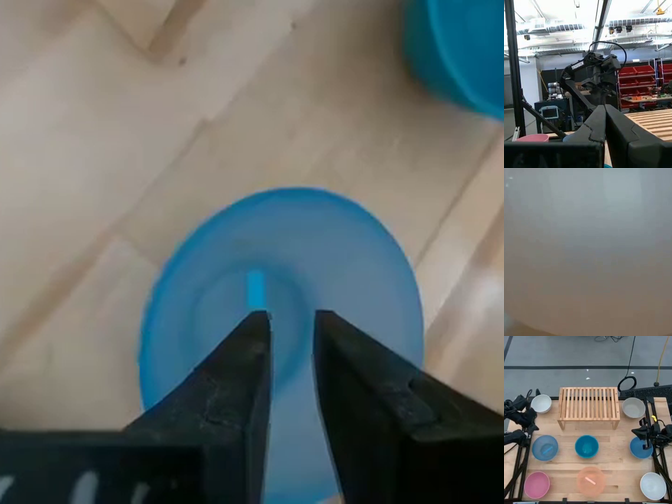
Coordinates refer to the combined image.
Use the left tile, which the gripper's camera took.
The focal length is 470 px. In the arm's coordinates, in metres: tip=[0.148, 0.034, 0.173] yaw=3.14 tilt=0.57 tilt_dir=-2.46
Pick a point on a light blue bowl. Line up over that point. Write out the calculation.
Light blue bowl: pixel (284, 310)
Spot straight below the gripper: (139, 282)
Offset right in the picture: about 0.097 m
Offset up in the picture: about -0.022 m
Picture right, in the arm's axes = (cos(yaw), sin(yaw)) = (cos(3.14), sin(3.14)) = (-1.000, 0.002)
Picture up, in the arm's axes = (-sin(yaw), cos(yaw)) = (-0.002, -1.000)
Move = offset right * picture right + offset up * picture up = 0.097 * (-1.000, 0.002) + (-0.022) * (-0.002, -1.000) = (-0.097, 0.022) m
New position = tip + move = (0.148, 0.034) + (-0.097, 0.022) = (0.051, 0.056) m
Length of the move = sqrt((-0.097)^2 + 0.022^2) = 0.099 m
Lined up before moving (within 0.02 m)? 0.099 >= 0.02, so no
